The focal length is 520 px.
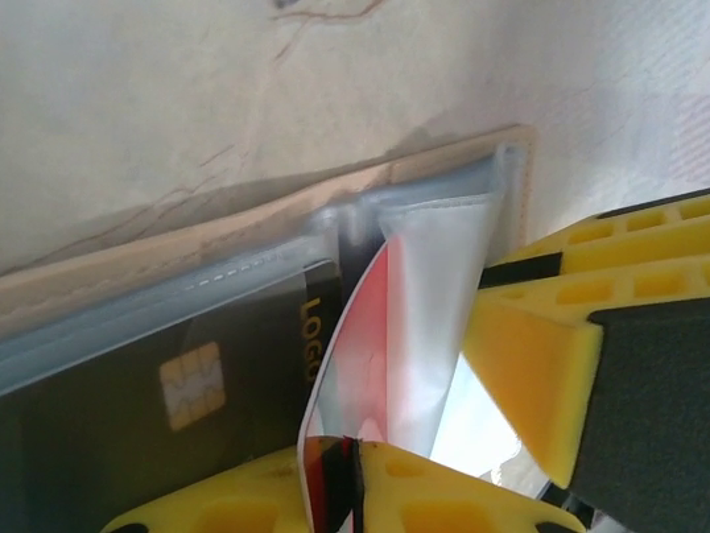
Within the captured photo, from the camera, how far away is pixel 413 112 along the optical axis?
10.0cm

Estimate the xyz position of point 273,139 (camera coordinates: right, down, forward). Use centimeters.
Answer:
(-1.2, -1.9, 7.8)

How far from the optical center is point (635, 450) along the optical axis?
0.291 feet

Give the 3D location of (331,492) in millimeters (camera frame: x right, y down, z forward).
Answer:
(-4, 37, 83)

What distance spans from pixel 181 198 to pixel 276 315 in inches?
1.03

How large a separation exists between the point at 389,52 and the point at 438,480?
0.070 meters

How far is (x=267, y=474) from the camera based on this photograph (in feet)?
0.244

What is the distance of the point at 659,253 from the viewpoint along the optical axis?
0.113m

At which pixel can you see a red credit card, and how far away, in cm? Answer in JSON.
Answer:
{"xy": [363, 351], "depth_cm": 9.7}

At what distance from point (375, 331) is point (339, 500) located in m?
0.031

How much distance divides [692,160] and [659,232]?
0.221 meters

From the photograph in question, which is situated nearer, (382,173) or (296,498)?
(296,498)

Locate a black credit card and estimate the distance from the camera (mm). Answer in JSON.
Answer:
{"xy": [159, 410], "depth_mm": 74}

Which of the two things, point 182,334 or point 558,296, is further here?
point 558,296

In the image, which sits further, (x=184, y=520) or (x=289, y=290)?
(x=289, y=290)

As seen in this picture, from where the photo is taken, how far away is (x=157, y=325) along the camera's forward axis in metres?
0.071

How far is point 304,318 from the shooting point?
9.1 centimetres

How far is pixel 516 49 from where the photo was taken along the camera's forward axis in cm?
12.1

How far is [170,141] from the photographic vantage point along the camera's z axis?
66 millimetres

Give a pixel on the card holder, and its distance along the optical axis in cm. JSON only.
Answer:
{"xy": [243, 235], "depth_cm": 7.9}
